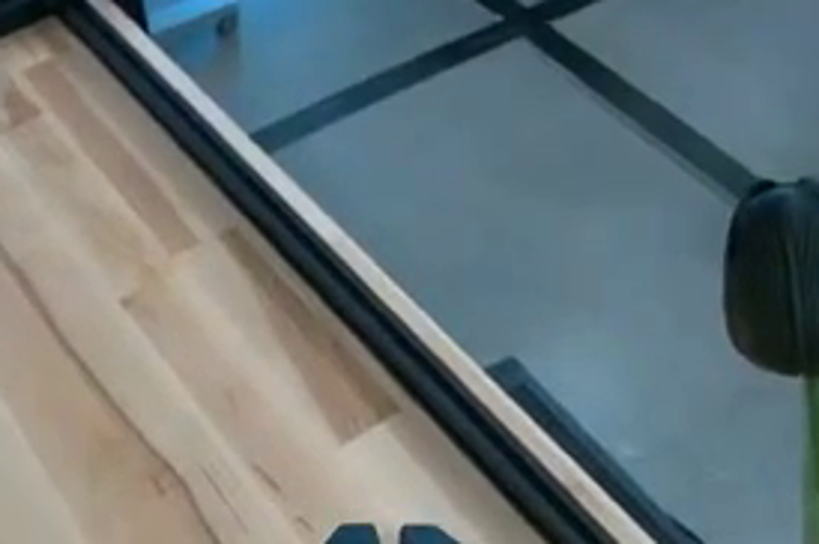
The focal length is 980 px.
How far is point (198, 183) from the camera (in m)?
0.631
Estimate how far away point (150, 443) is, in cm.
52.2
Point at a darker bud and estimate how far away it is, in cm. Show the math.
Position in the image: (808, 285)
Endpoints: (793, 182), (817, 375)
Apparent span = sqrt((817 - 793)^2 + (375 - 182)^2) = 194 px
Actual span ≈ 4.2 cm
Depth = focal length * actual span / apparent span = 980 * 4.2 / 194 = 21.2 cm
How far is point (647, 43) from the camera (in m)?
1.988
